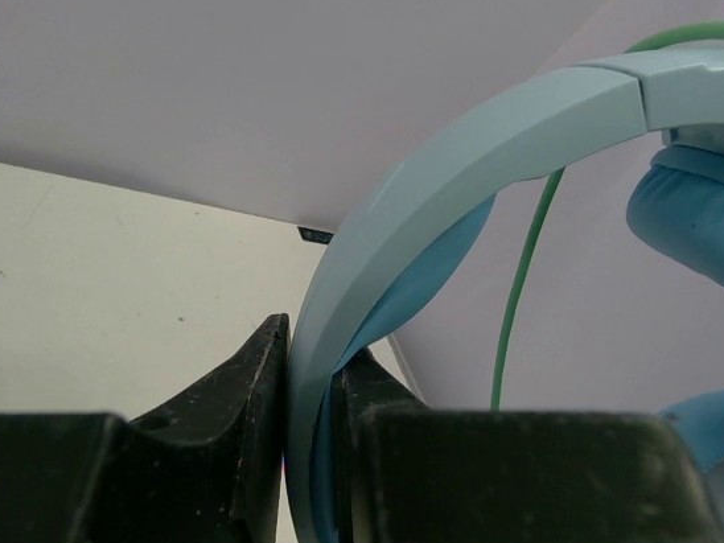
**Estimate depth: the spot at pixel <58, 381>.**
50.8 cm.

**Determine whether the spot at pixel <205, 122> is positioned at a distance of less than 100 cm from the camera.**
yes

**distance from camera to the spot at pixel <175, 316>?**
The depth is 65.1 cm.

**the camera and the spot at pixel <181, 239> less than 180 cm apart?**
yes

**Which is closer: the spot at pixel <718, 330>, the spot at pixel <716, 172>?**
the spot at pixel <716, 172>

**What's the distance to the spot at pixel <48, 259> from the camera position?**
57.8 cm, roughly.

